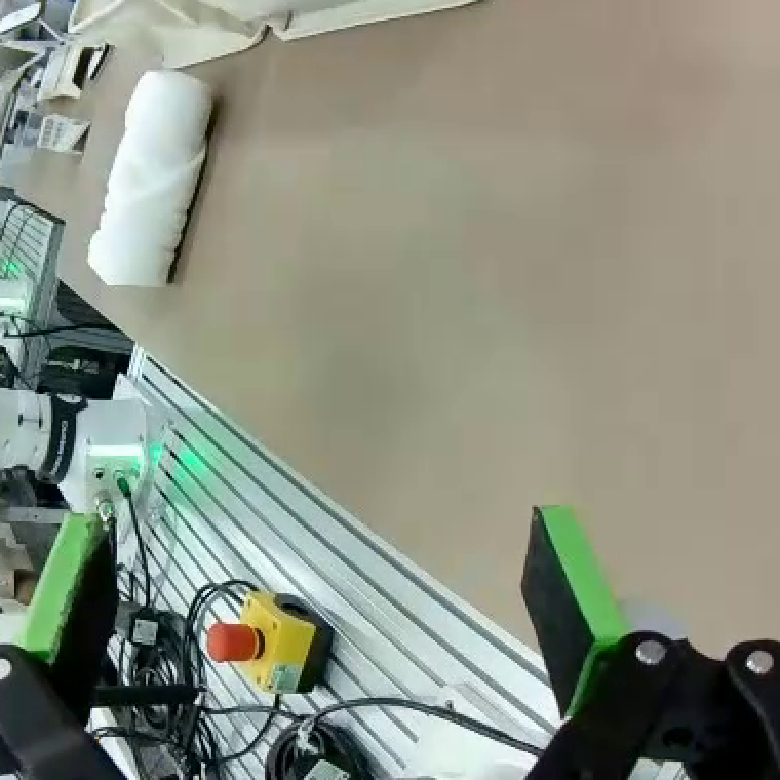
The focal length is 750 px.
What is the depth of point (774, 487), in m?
0.240
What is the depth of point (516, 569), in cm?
33.1
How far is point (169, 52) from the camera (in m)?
0.803
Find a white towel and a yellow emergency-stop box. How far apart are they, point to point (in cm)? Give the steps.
White towel: at (150, 175), depth ≈ 67.6 cm
Yellow emergency-stop box: at (263, 635), depth ≈ 64.6 cm
Gap in the image plane ≈ 43.9 cm
Depth gap = 67.6 − 64.6 = 3.0 cm
Distance = √(gap in the image plane² + depth gap²) = √(43.9² + 3.0²) = 44.0 cm
